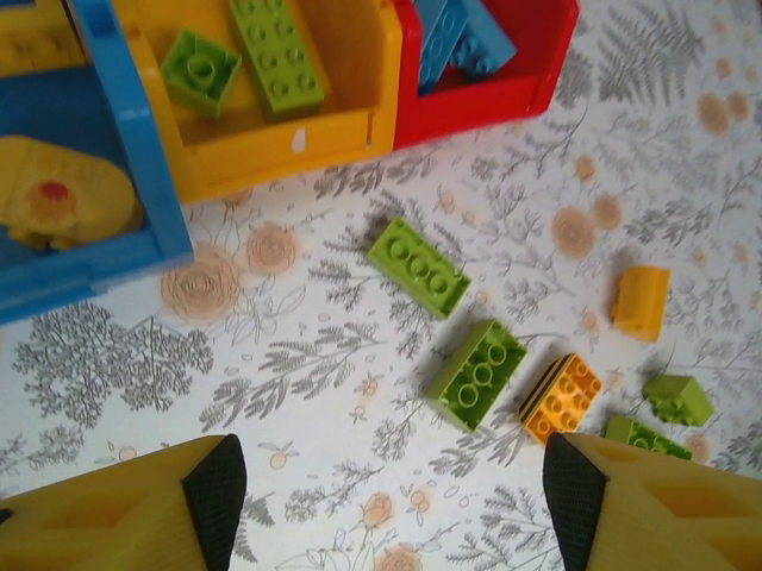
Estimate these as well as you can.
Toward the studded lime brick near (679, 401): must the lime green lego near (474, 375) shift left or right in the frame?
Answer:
right
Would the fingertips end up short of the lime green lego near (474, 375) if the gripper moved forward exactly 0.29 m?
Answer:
No
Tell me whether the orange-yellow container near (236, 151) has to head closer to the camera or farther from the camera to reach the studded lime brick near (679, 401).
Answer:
farther
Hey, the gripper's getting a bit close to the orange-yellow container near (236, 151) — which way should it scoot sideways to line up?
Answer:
left
